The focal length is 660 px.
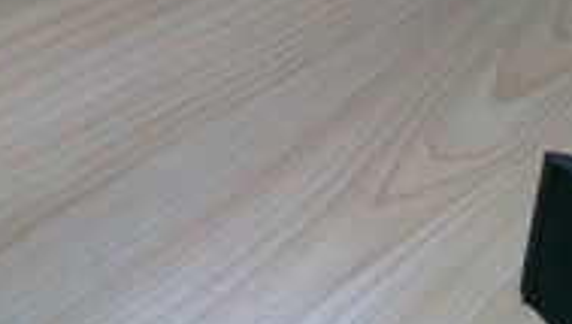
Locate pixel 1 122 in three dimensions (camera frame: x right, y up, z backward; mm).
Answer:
(-87, 12, -191)

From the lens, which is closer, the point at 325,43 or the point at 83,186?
the point at 83,186

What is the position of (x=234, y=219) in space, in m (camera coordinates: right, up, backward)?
(-0.015, -0.016, -0.182)

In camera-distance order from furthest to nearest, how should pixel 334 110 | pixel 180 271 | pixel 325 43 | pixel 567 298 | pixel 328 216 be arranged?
pixel 325 43
pixel 334 110
pixel 328 216
pixel 180 271
pixel 567 298

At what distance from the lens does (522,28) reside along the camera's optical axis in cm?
27.7

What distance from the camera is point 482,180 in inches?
8.32

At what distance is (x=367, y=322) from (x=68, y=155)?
3.72 inches

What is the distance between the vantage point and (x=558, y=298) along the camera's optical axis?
0.323 feet

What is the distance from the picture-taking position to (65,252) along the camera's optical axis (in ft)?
0.535

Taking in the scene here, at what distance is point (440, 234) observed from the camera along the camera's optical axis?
192 mm

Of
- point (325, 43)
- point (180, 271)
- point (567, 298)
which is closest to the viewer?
point (567, 298)

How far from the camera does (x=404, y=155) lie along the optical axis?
21.2 centimetres

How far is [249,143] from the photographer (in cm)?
20.4

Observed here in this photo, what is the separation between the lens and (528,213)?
8.04 inches

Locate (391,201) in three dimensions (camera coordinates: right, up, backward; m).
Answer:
(0.029, -0.011, -0.198)

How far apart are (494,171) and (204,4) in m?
0.120

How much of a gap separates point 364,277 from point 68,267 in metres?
0.076

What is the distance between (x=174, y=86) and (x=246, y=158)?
39mm

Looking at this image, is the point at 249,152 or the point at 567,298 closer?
the point at 567,298

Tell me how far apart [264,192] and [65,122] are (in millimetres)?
65

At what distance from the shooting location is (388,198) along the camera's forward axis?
0.652ft

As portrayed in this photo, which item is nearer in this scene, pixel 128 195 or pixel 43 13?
pixel 128 195

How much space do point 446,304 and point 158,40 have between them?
129 mm
